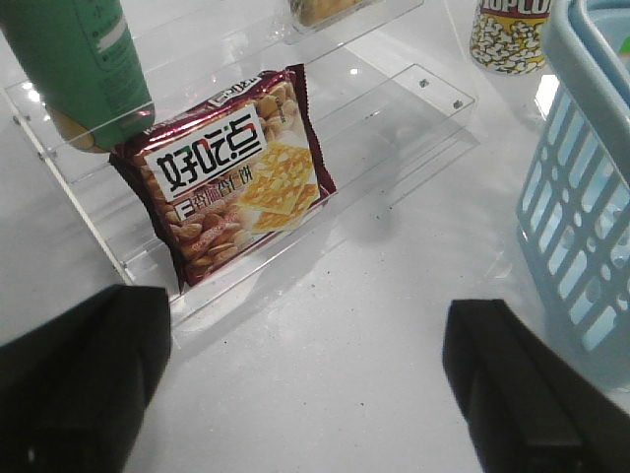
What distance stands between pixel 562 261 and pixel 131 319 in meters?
0.31

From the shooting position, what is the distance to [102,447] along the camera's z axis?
72mm

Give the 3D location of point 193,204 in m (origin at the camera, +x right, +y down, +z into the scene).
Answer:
(-0.082, -0.007, 0.325)

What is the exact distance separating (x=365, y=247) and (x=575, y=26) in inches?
8.41

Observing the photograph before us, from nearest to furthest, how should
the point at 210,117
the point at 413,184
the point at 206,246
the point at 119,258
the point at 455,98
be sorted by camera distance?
the point at 210,117
the point at 206,246
the point at 119,258
the point at 413,184
the point at 455,98

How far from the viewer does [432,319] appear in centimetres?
36.2

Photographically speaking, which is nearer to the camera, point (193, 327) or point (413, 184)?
point (193, 327)

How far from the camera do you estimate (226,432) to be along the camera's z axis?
12.43 inches

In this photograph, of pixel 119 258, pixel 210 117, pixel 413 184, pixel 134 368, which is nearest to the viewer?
pixel 134 368

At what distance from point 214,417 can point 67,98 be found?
221 mm

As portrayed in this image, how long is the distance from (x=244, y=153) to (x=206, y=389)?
16.4 centimetres

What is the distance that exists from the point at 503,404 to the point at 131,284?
12.08 inches

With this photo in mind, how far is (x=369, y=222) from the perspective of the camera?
41.7 cm

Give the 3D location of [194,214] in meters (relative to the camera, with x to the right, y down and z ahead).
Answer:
(-0.083, 0.000, 0.329)

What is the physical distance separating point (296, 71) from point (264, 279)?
161mm

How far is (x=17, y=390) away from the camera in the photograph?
0.07 meters

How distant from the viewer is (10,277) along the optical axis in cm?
38.5

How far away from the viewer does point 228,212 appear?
346mm

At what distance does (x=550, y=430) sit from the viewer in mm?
71

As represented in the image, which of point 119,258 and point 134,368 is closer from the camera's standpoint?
point 134,368

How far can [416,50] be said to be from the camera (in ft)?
1.86

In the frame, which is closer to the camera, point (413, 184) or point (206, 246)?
point (206, 246)

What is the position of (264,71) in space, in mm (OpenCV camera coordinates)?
(-37, -103, 348)
